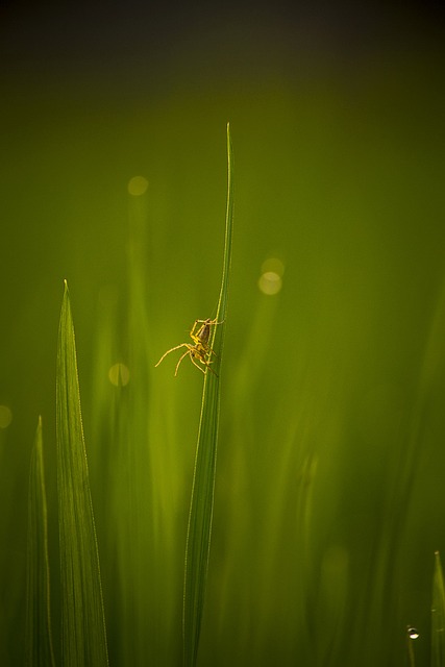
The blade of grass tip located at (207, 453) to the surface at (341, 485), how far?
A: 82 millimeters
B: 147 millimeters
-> A
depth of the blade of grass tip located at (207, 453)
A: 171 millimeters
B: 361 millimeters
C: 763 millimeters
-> A
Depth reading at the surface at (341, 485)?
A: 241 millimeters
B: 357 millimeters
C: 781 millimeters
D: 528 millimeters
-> A
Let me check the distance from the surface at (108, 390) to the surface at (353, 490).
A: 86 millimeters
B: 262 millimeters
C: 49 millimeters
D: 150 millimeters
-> A
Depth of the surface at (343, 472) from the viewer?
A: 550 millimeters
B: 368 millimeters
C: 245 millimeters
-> C
